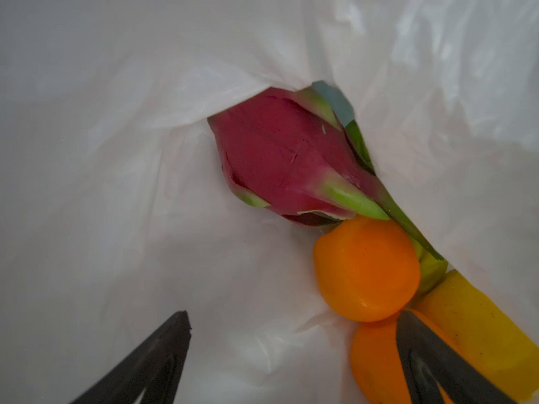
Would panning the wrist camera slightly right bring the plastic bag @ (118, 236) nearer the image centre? no
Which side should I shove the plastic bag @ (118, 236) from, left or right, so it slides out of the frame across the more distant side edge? left
